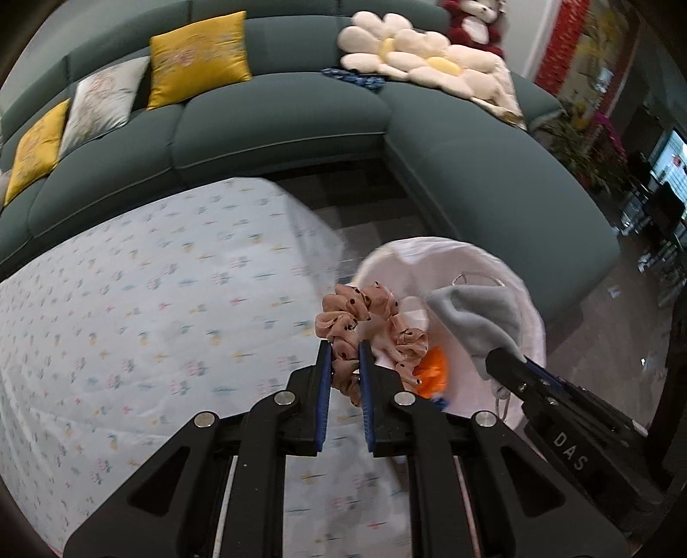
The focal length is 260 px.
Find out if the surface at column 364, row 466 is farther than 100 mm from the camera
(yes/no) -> Yes
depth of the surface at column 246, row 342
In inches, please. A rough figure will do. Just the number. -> 10
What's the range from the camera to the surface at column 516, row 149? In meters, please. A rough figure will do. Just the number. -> 0.65
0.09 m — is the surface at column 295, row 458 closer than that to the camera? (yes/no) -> No
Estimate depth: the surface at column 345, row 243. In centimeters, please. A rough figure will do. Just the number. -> 91
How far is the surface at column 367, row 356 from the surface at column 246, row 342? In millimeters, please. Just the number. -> 187
